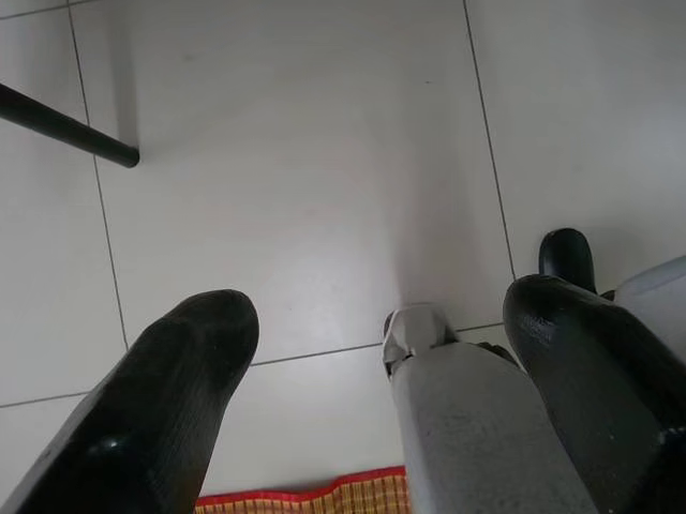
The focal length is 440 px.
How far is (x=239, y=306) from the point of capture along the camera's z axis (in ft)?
0.307

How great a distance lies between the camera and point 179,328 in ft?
0.250

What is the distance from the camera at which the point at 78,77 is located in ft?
2.144

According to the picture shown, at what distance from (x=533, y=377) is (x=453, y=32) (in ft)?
2.085

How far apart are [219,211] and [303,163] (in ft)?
0.471

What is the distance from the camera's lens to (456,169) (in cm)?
61.7

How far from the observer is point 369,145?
0.626m

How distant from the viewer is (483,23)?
2.002 feet

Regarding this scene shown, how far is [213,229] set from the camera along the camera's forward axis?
0.645 metres

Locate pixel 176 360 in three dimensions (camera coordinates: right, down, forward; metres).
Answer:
(-0.026, 0.016, 0.068)

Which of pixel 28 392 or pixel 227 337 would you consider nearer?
pixel 227 337

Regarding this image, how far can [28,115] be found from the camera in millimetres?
450

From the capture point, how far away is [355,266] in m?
0.631

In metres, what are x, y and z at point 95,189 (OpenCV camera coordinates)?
(-0.374, -0.102, 0.656)

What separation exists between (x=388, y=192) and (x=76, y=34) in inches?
20.65

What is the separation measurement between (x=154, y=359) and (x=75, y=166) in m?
0.716

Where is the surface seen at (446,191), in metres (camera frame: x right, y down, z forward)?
(0.145, -0.093, 0.619)

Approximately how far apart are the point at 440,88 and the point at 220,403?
0.617m

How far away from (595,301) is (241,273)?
59.5 centimetres

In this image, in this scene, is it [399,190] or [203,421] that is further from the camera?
[399,190]

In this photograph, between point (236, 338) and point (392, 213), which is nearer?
point (236, 338)
